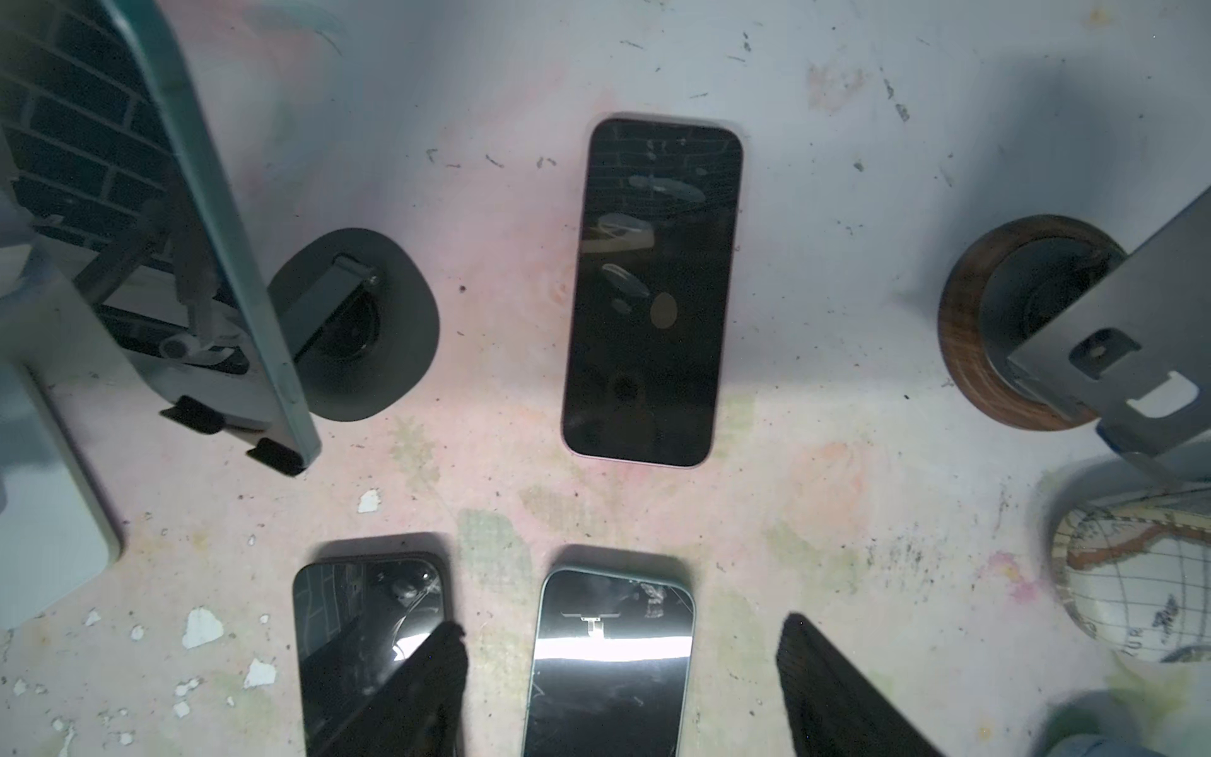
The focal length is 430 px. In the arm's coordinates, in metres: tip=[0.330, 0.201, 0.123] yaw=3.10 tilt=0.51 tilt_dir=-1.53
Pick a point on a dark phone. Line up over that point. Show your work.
Dark phone: at (662, 185)
Spot straight below the gripper: (621, 516)
Gap right in the picture ≈ 0.020 m
Gap up in the picture ≈ 0.143 m
Picture right, in the arm's axes = (cos(yaw), sin(yaw)) = (cos(3.10), sin(3.10)) = (-0.999, 0.042)
Picture up, in the arm's axes = (-sin(yaw), cos(yaw)) = (-0.042, -0.999)
Move = gap right * picture right + gap up * picture up = 0.020 * (-0.999, 0.042) + 0.143 * (-0.042, -0.999) = (-0.026, -0.142) m
New position = tip + move = (0.330, 0.201) + (-0.026, -0.142) = (0.304, 0.059) m
Length of the move = sqrt((-0.026)^2 + (-0.142)^2) = 0.144 m
Lined up to begin with (within 0.02 m)? 0.144 >= 0.02, so no
